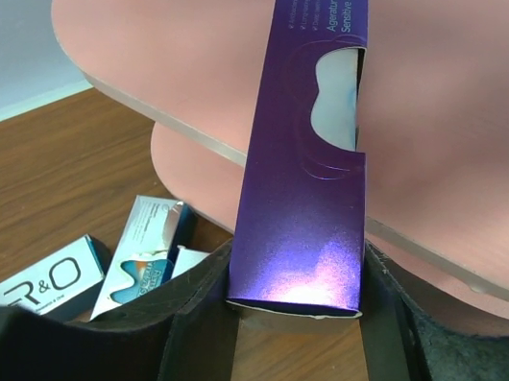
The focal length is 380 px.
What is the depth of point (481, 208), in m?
0.171
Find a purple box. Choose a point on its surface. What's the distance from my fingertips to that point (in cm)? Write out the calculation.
Where the fingertips would meet: at (298, 246), depth ≈ 14.9 cm
Purple box: at (299, 238), depth ≈ 12.1 cm
Ahead = object depth − fingertip depth = 12.1 − 14.9 = -2.8 cm
Right of the fingertips ≈ 0.1 cm
Down from the fingertips ≈ -0.6 cm
Total distance = √(ahead² + right² + down²) = √((-2.8)² + 0.1² + (-0.6)²) = 2.9 cm
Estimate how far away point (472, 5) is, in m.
0.227
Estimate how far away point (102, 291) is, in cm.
30.9
